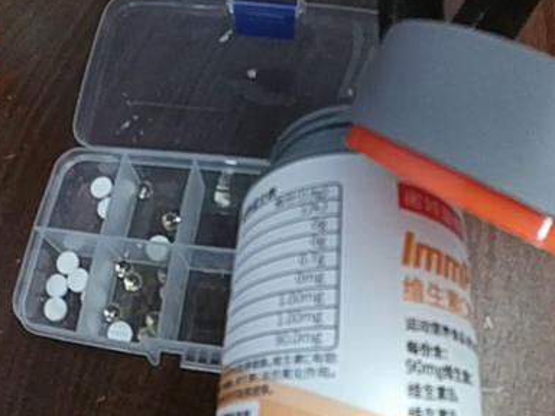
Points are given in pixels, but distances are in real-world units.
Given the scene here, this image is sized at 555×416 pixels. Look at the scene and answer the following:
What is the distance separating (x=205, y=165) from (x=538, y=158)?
0.436 feet

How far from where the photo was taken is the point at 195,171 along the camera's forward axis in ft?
0.533

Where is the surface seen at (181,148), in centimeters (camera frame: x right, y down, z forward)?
(-3.7, -2.3, 18.3)

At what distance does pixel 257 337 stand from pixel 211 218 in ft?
0.300

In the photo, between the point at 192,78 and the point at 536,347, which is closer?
the point at 536,347

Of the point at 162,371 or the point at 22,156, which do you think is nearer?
the point at 162,371

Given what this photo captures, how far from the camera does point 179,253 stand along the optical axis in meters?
0.152

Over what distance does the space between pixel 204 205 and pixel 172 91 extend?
0.057 m

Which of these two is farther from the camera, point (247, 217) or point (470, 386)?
point (247, 217)

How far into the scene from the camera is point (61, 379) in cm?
14.4

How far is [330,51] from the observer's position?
203mm

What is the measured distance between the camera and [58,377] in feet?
0.474

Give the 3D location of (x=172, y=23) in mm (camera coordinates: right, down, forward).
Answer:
(-51, -86, 216)

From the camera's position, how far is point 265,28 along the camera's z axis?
19.4 cm

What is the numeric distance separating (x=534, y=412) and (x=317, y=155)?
0.114 meters

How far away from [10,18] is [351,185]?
0.238 meters

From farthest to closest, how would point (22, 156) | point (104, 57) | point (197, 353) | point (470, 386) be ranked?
point (104, 57) > point (22, 156) > point (197, 353) > point (470, 386)

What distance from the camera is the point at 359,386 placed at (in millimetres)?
68

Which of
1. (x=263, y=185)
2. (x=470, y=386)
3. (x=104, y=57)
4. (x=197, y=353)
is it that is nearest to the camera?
(x=470, y=386)

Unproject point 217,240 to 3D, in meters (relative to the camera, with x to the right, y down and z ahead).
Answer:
(-0.020, 0.011, 0.164)

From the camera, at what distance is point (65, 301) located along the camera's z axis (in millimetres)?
155

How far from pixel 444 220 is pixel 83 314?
0.112 meters

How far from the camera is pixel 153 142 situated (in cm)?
18.4
